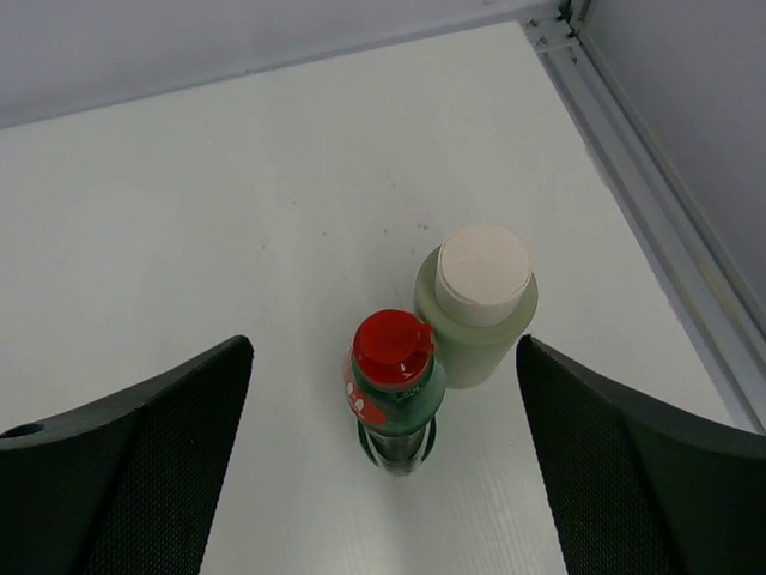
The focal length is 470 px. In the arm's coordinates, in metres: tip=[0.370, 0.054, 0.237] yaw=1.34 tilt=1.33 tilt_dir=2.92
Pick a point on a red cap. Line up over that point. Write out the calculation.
Red cap: at (391, 340)
Where the gripper would land: (388, 363)
Gap right in the picture ≈ 0.001 m
Gap up in the picture ≈ 0.008 m
Picture right, in the arm's axes = (cos(yaw), sin(yaw)) = (cos(1.34), sin(1.34)) = (0.229, 0.973)
Picture up, in the arm's axes = (-sin(yaw), cos(yaw)) = (-0.973, 0.229)
Move = gap right × picture right + gap up × picture up = 0.001 × (0.229, 0.973) + 0.008 × (-0.973, 0.229) = (-0.008, 0.003) m
New position = tip + move = (0.370, 0.054) + (-0.008, 0.003) = (0.362, 0.057) m
Distance to move = √((-0.008)² + 0.003²) = 0.009 m
Lined up already (within 0.02 m)? 0.009 < 0.02, so yes
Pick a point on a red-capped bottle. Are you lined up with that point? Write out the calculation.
Red-capped bottle: at (395, 380)
Where the gripper would land: (388, 363)
Gap right in the picture ≈ 0.002 m
Gap up in the picture ≈ -0.005 m
Picture right, in the arm's axes = (cos(yaw), sin(yaw)) = (cos(1.34), sin(1.34)) = (0.229, 0.973)
Picture up, in the arm's axes = (-sin(yaw), cos(yaw)) = (-0.973, 0.229)
Move = gap right × picture right + gap up × picture up = 0.002 × (0.229, 0.973) + (-0.005) × (-0.973, 0.229) = (0.005, 0.001) m
New position = tip + move = (0.370, 0.054) + (0.005, 0.001) = (0.375, 0.055) m
Distance to move = √(0.005² + 0.001²) = 0.005 m
Lined up (within 0.02 m)? 0.005 < 0.02, so yes
